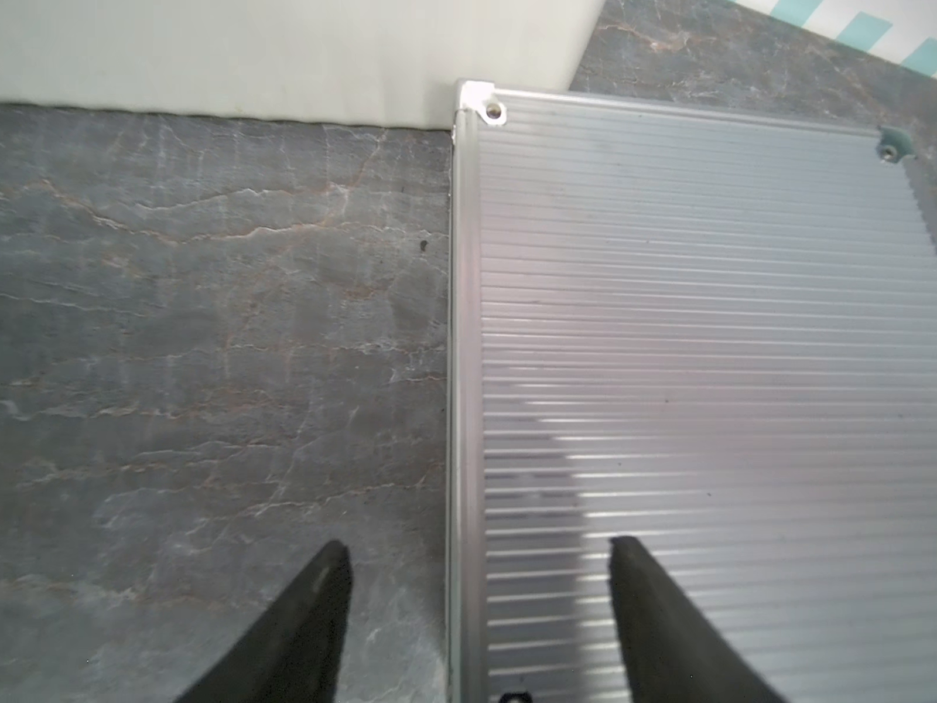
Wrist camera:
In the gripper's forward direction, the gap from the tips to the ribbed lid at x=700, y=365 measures 5.3 cm.
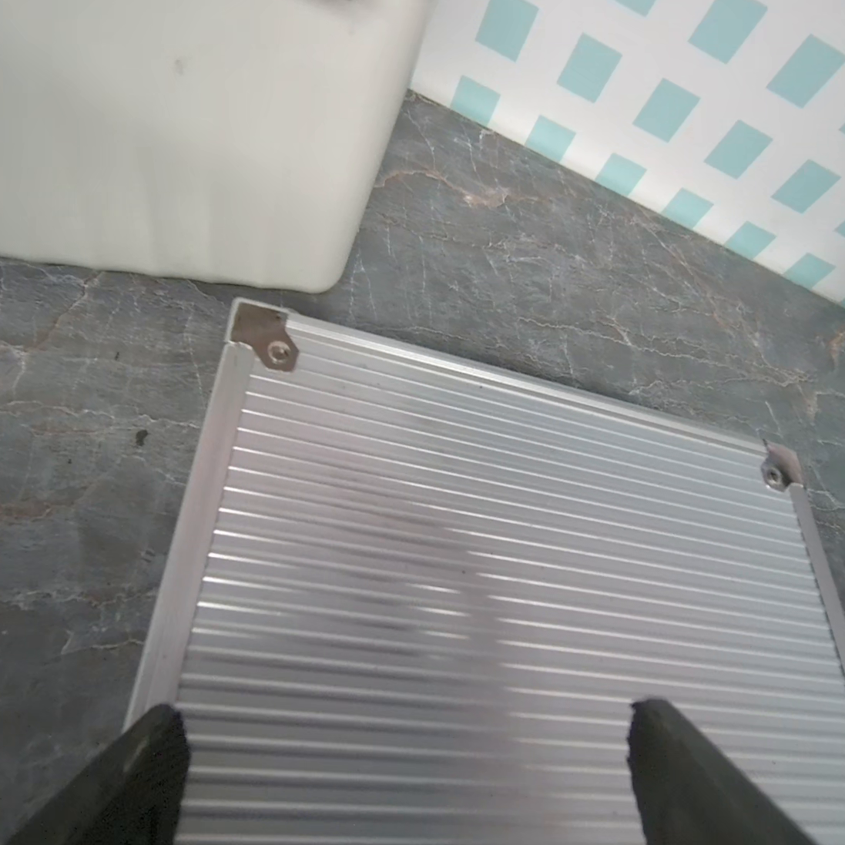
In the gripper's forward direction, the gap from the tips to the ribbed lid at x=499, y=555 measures 5.6 cm.
